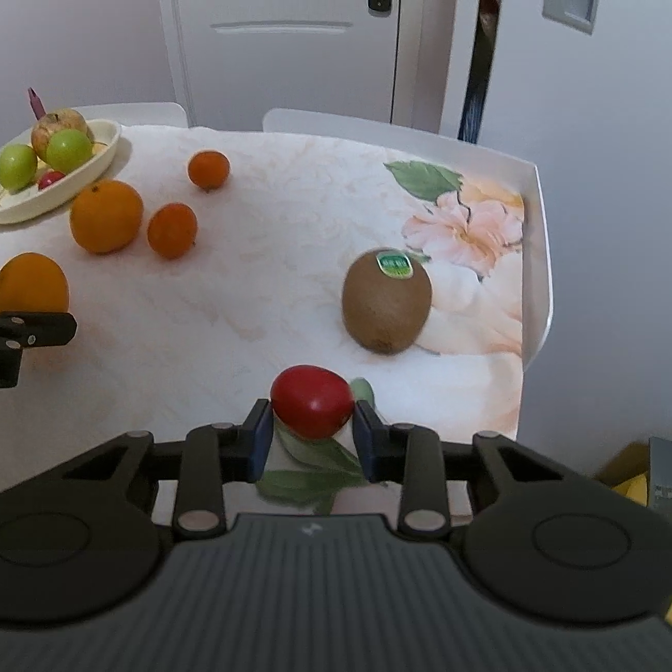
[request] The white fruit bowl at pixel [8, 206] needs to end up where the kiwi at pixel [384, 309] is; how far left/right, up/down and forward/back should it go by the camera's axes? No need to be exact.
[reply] Right 13 in / down 4 in / back 3 in.
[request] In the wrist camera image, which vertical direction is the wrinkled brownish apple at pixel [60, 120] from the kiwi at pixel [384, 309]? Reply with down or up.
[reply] Up.
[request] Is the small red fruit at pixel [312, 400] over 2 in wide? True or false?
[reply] False.
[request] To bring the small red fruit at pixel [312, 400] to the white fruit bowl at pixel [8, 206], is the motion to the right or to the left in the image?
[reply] Left.
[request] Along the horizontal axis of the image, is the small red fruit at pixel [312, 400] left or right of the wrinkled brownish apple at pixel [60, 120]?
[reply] Right.
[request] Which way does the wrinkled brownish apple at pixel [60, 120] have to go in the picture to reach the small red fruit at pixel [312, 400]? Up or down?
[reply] Down.
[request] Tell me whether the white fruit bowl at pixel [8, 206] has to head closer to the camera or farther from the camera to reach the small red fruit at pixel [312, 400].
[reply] Closer.
